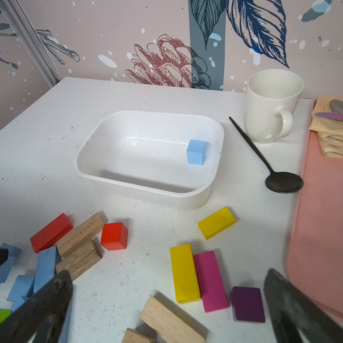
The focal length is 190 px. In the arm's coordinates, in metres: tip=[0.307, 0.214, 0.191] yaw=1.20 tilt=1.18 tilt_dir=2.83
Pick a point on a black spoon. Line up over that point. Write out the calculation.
Black spoon: pixel (281, 181)
Going straight down, the gripper lands at: (190, 319)
Gap right in the picture ≈ 0.152 m
Gap up in the picture ≈ 0.160 m
Picture right, in the arm's axes = (cos(yaw), sin(yaw)) = (cos(1.20), sin(1.20)) = (0.362, 0.932)
Picture up, in the arm's axes = (-sin(yaw), cos(yaw)) = (-0.932, 0.362)
Move = gap right × picture right + gap up × picture up = 0.152 × (0.362, 0.932) + 0.160 × (-0.932, 0.362) = (-0.094, 0.200) m
Target = tip + move = (0.307, 0.214) + (-0.094, 0.200) = (0.213, 0.414) m
Length of the move = √((-0.094)² + 0.200²) = 0.221 m
Already lined up (within 0.02 m)? 0.221 ≥ 0.02, so no
